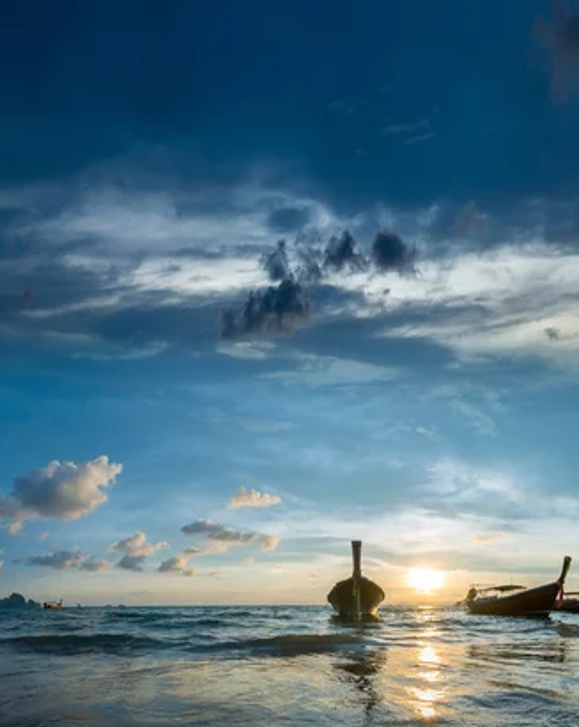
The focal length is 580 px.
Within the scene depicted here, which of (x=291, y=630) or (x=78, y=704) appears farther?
(x=291, y=630)

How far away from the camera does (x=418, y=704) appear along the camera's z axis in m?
9.22

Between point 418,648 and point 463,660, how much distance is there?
4155 mm

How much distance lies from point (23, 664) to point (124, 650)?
16.6 feet

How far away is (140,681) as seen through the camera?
12.6 meters

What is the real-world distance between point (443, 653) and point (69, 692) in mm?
11414

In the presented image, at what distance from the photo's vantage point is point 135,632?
30.3 metres

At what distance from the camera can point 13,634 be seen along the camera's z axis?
103 feet

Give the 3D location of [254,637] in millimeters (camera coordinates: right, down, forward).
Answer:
(-1501, 12223, 24932)

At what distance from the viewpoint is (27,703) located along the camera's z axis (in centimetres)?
1034

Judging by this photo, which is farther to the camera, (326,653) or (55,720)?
(326,653)

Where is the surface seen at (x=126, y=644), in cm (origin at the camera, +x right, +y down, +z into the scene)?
(-646, 1148, 2320)

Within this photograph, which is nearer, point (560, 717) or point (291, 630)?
point (560, 717)

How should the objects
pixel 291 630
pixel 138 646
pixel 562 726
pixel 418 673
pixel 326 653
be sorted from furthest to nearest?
pixel 291 630, pixel 138 646, pixel 326 653, pixel 418 673, pixel 562 726

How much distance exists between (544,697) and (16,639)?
2451 centimetres

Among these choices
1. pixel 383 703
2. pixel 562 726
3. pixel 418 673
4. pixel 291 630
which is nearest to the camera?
pixel 562 726

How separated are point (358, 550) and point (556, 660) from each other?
2532 centimetres

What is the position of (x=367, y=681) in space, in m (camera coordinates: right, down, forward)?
(1.67, 6.85, 11.81)

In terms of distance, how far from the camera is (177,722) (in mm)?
8374

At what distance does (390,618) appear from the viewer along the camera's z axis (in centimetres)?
4630

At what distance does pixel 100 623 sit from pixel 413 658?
116 feet

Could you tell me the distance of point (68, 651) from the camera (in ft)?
68.2

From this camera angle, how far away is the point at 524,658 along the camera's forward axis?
634 inches
